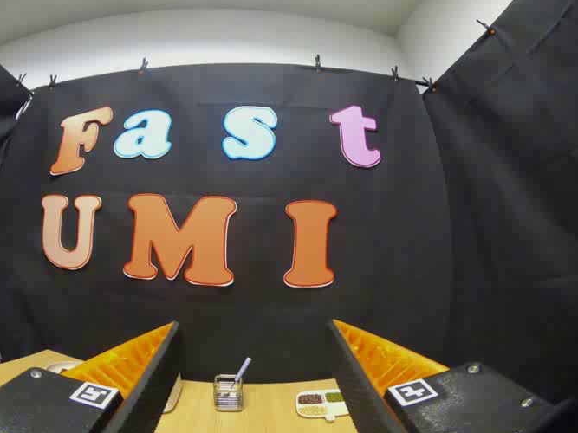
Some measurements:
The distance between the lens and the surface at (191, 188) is 83.1 cm.
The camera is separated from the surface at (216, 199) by 82.1 cm.
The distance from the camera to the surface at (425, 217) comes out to 90.4 cm.
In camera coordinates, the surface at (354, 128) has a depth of 98.2 cm.
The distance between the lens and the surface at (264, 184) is 86.2 cm.
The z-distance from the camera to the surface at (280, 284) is 78.8 cm.
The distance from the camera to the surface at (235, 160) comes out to 87.5 cm.
